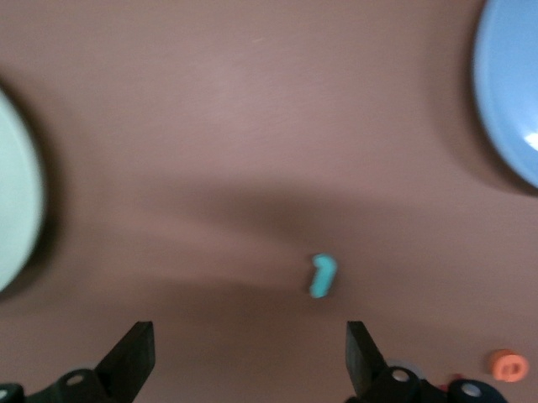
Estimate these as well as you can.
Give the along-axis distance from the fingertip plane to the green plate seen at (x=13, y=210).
About 6.8 cm
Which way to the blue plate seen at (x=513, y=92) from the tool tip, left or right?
Right
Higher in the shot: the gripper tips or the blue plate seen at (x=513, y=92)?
The blue plate seen at (x=513, y=92)
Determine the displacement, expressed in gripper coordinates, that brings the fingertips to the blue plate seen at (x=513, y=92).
Right by 17.6 cm / up by 13.4 cm / forward by 7.0 cm
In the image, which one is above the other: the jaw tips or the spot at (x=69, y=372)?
The jaw tips
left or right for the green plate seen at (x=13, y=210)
Left
